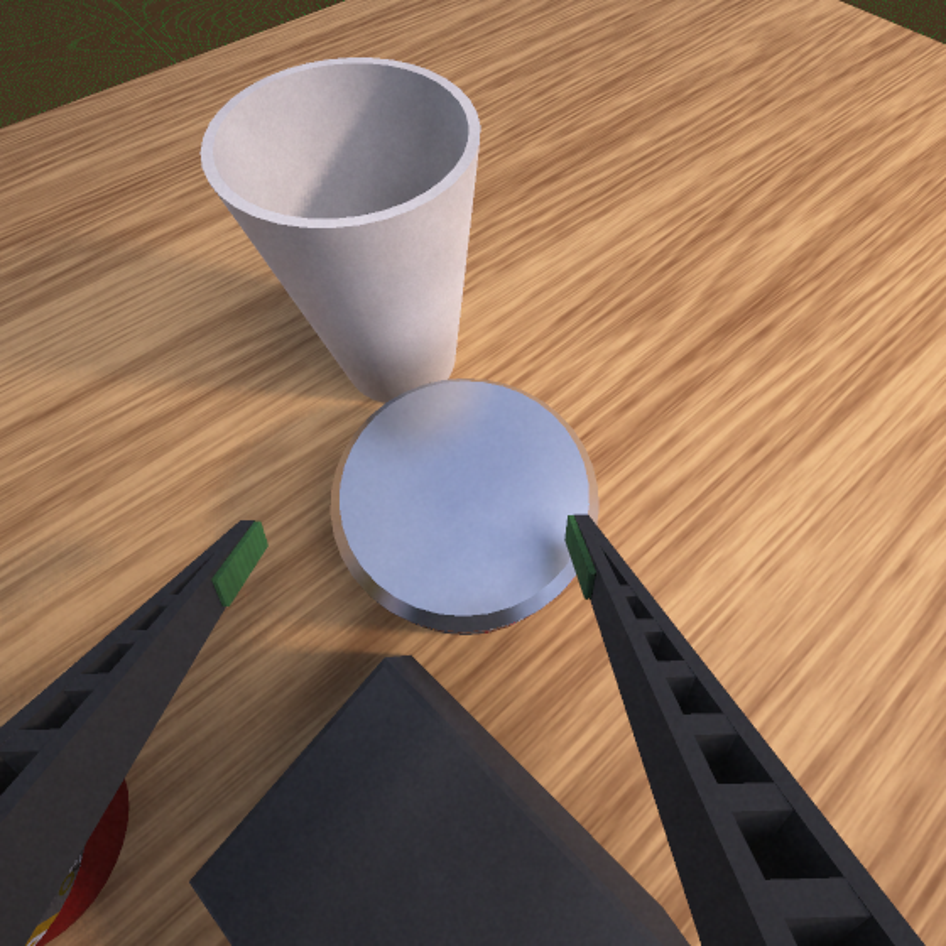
The cup lies ahead of the gripper tips, along the gripper axis, by 86 millimeters.
To bring the tool in line with the cup, nudge it left.
In the gripper's forward direction, the gap from the tips to the can measures 16 millimeters.
For the jaws to point directly at the block, the camera frame direction is down.
Taken left-right from the claw, the block is located 3 millimeters to the right.
Along the tool axis, the spot at x=225, y=527 sits beyond the tool tip by 42 millimeters.
The axial distance from the jaws to the spot at x=475, y=125 is 49 millimeters.
